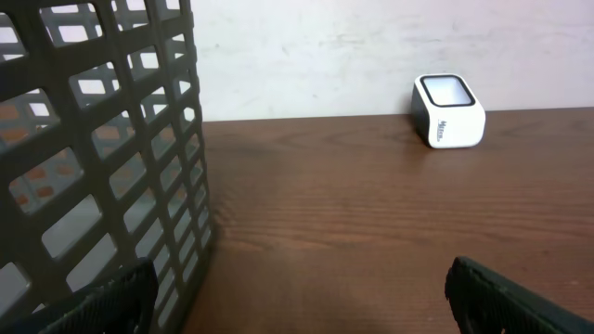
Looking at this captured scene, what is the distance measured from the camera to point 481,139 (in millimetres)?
511

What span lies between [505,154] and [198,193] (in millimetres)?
463

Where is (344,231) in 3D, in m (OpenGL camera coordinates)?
(0.051, -0.072, -0.340)

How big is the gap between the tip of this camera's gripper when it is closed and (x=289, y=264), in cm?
21.8

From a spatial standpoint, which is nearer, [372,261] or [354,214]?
[372,261]

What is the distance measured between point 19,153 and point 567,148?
641mm

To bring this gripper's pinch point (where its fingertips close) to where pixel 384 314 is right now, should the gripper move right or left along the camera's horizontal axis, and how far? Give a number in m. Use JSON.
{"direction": "right", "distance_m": 0.073}

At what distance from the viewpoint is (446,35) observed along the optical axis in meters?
0.538

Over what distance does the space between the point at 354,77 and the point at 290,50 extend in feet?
0.426

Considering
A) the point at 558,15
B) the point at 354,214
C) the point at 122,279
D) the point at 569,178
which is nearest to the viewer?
the point at 122,279

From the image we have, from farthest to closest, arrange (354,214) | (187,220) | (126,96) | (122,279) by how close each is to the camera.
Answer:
(354,214), (187,220), (126,96), (122,279)

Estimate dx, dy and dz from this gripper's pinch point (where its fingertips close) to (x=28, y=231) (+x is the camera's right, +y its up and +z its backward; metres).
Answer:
(-0.090, 0.012, -0.004)

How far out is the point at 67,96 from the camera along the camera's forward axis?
0.109 m

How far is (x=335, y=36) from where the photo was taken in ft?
1.775

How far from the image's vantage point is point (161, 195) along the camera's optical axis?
0.183 m

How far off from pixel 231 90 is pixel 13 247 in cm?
53.0

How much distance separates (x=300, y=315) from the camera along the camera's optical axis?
0.257 meters

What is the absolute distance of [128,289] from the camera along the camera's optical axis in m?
0.079

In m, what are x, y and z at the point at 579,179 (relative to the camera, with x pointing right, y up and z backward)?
(0.383, -0.016, -0.408)

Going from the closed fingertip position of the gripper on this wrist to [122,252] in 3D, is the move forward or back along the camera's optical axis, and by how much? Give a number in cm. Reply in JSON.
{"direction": "forward", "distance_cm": 5.2}

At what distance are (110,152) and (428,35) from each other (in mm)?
563

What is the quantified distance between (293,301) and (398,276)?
103 mm

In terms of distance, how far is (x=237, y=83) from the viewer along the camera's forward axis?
0.587 meters

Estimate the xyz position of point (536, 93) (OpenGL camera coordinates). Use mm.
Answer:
(471, 148, -591)

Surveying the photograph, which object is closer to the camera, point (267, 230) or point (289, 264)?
point (289, 264)

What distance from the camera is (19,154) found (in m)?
0.095

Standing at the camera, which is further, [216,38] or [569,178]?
[216,38]
